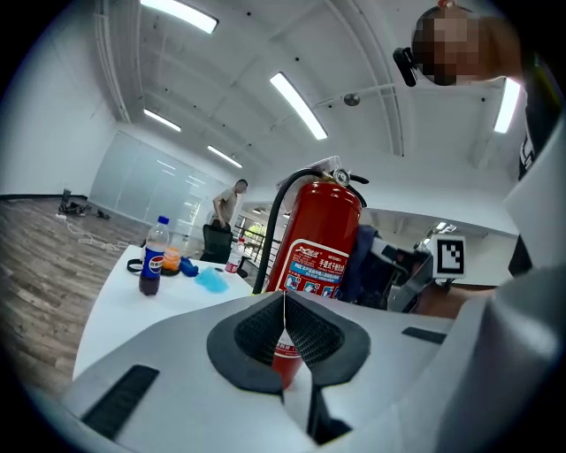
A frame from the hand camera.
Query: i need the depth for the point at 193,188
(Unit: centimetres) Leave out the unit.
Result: 417
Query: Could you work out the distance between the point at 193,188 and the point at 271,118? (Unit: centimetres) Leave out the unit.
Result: 350
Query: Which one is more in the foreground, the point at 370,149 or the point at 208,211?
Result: point at 370,149
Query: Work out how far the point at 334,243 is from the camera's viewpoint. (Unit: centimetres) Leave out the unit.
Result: 19
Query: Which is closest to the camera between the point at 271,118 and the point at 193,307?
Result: point at 193,307
